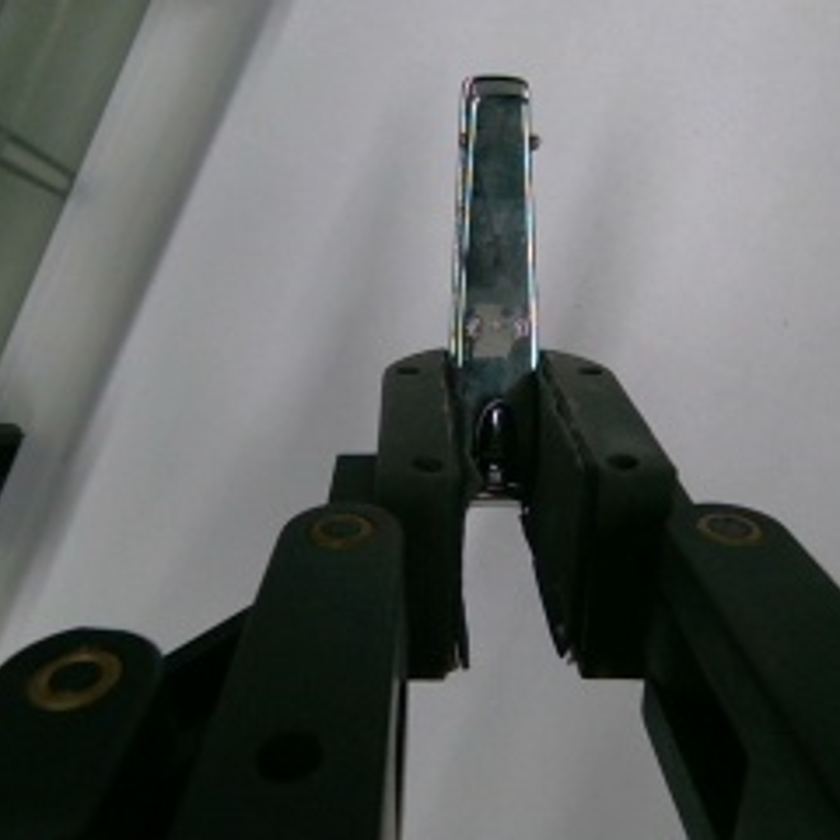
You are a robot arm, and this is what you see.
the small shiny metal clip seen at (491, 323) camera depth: 9.2 centimetres
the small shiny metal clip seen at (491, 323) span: 5.0 centimetres
